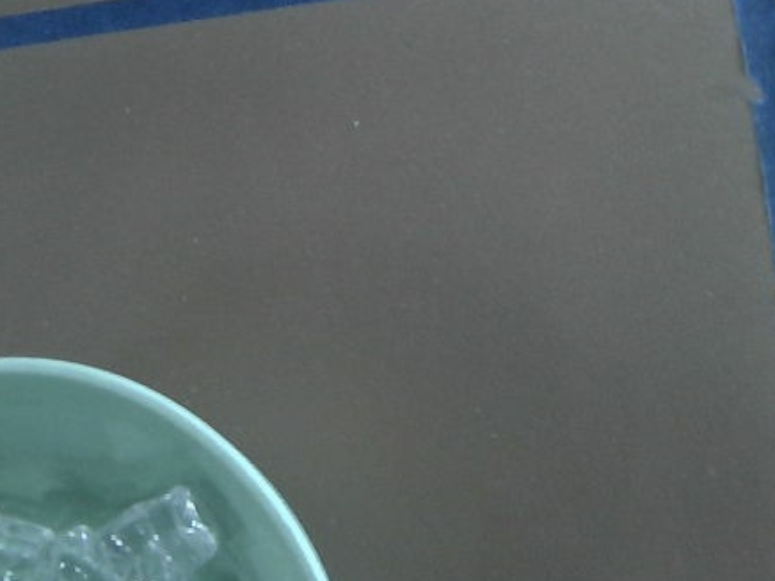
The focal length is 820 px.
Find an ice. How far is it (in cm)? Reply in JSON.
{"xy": [157, 541], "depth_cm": 19.5}
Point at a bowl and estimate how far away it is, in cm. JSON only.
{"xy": [59, 443], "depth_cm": 18.7}
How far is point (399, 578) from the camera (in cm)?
19.3
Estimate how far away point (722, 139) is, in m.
0.195
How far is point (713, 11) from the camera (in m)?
0.200
